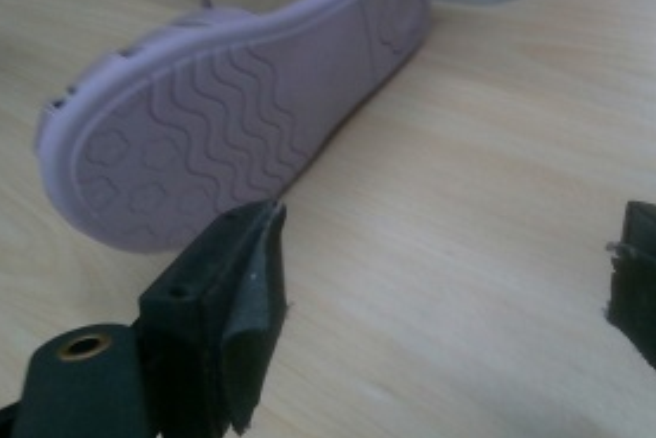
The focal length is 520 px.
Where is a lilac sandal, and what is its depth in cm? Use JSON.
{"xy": [183, 131], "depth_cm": 15.8}
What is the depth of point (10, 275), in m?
0.208
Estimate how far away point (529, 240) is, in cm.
16.7
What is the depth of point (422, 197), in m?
0.189
